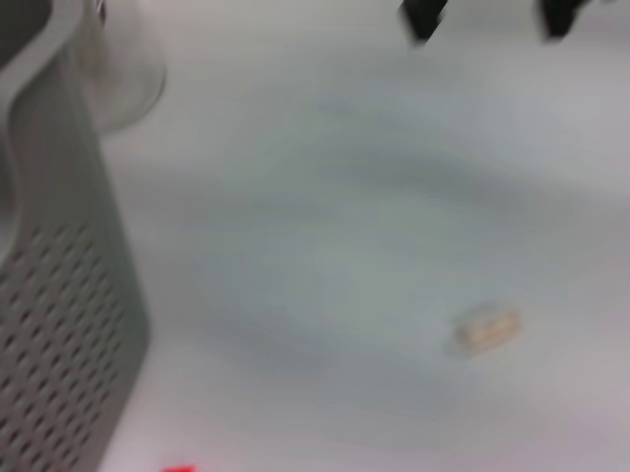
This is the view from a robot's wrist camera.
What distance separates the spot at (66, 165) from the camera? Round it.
21 centimetres
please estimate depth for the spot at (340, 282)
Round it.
36 centimetres
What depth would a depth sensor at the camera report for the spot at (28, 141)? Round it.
18 centimetres
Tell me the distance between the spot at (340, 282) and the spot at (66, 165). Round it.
19 centimetres
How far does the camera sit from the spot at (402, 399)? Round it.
31 centimetres
